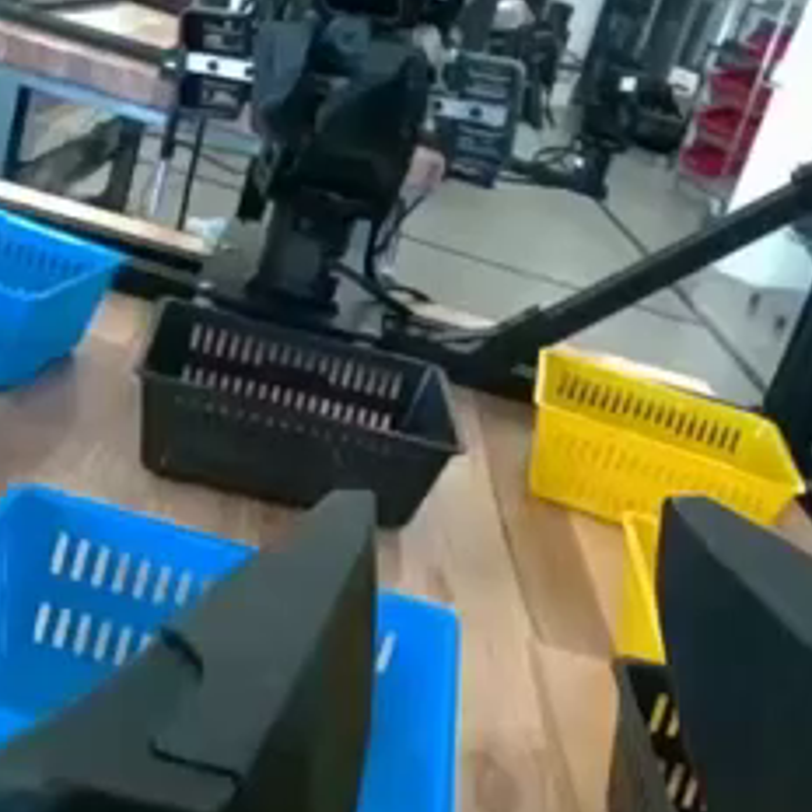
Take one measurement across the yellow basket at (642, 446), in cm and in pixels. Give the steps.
Real span ≈ 14.7 cm
Edge pixels: (538, 419), (787, 502)
Apparent span = √((787 − 538)² + (502 − 419)²) = 262 px
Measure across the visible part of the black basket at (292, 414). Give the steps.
Real span ≈ 14.7 cm
Edge pixels: (140, 380), (445, 458)
Apparent span = √((445 − 140)² + (458 − 380)²) = 315 px
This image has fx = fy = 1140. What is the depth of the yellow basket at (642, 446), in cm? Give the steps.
Distance from the camera = focal length × real span ÷ apparent span = 1140 × 14.7 ÷ 262 = 64.0 cm
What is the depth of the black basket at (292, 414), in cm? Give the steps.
Distance from the camera = focal length × real span ÷ apparent span = 1140 × 14.7 ÷ 315 = 53.2 cm
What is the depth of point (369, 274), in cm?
77.9
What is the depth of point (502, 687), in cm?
45.8
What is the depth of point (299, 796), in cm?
7.0
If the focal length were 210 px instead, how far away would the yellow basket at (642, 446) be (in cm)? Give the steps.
Distance from the camera = focal length × real span ÷ apparent span = 210 × 14.7 ÷ 262 = 11.8 cm
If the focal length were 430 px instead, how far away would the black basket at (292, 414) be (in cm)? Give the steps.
Distance from the camera = focal length × real span ÷ apparent span = 430 × 14.7 ÷ 315 = 20.1 cm
